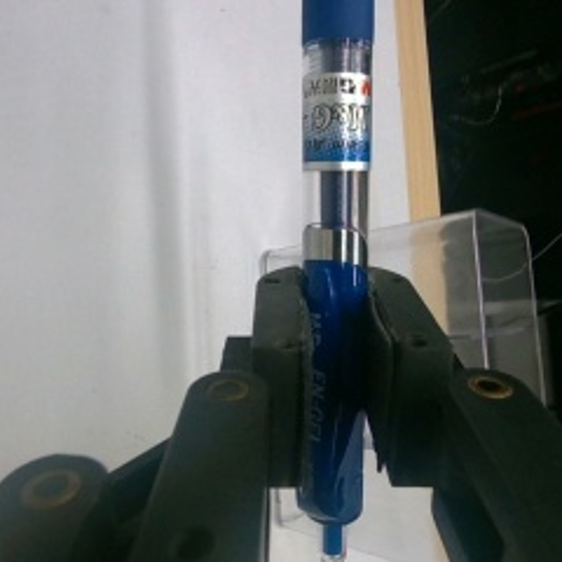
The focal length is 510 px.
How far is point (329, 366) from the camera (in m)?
0.093
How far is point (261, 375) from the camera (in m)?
0.077
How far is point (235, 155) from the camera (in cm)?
23.0
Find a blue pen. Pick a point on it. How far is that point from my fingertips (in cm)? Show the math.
Where the fingertips would meet: at (325, 310), depth ≈ 11.2 cm
Blue pen: at (338, 230), depth ≈ 9.2 cm
Ahead = object depth − fingertip depth = 9.2 − 11.2 = -2.0 cm
Right of the fingertips ≈ 0.1 cm
Down from the fingertips ≈ -1.5 cm
Total distance = √(ahead² + right² + down²) = √((-2.0)² + 0.1² + (-1.5)²) = 2.5 cm
